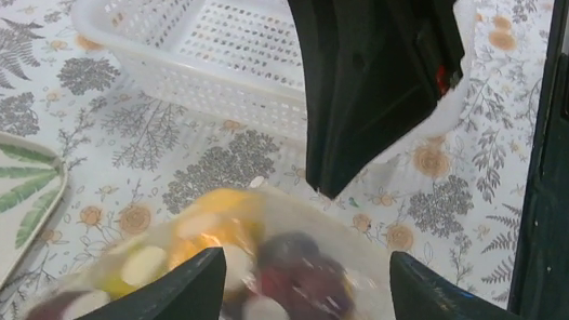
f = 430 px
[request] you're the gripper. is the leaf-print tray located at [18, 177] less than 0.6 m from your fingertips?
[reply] yes
